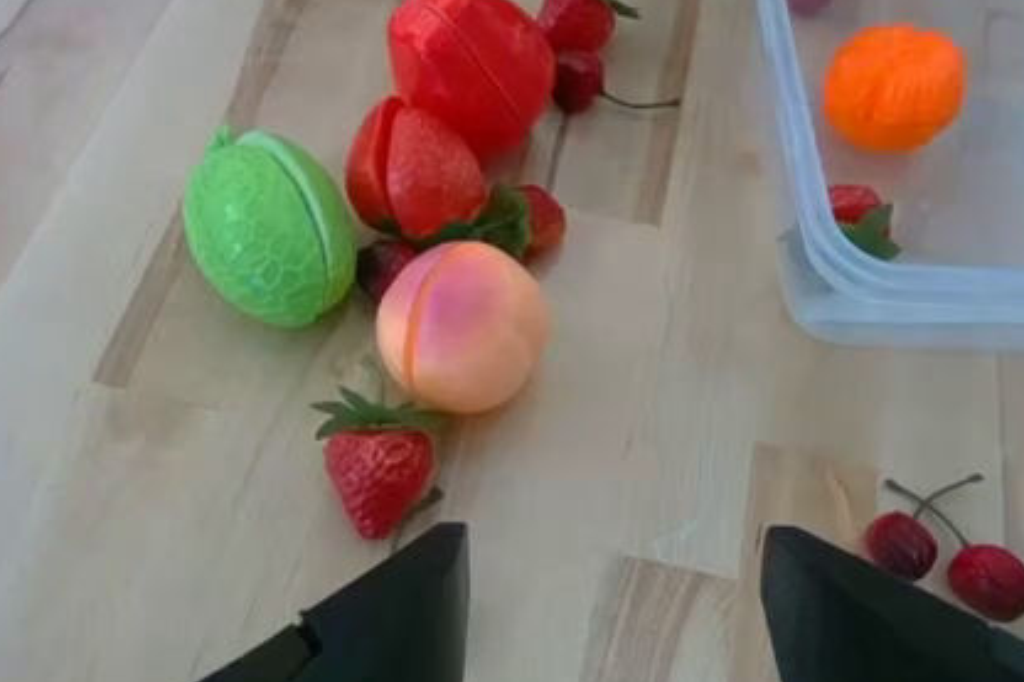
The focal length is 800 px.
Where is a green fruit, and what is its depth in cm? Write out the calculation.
Position in the image: (269, 225)
Edge pixels: (189, 180), (352, 277)
Size in the image = √((352 - 189)² + (277 - 180)²) = 190 px
True size ≈ 6.0 cm
Depth = focal length · true size / size in the image = 800 · 6.0 / 190 = 25.3 cm
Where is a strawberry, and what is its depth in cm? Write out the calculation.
Position in the image: (377, 439)
Edge pixels: (372, 405), (379, 538)
Size in the image = √((379 - 372)² + (538 - 405)²) = 133 px
True size ≈ 4.1 cm
Depth = focal length · true size / size in the image = 800 · 4.1 / 133 = 24.7 cm
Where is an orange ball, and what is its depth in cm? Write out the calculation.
Position in the image: (897, 70)
Edge pixels: (825, 88), (963, 88)
Size in the image = 963 - 825 = 138 px
True size ≈ 4.9 cm
Depth = focal length · true size / size in the image = 800 · 4.9 / 138 = 28.4 cm
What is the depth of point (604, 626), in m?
0.243
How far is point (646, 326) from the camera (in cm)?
28.7
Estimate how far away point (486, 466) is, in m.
0.261
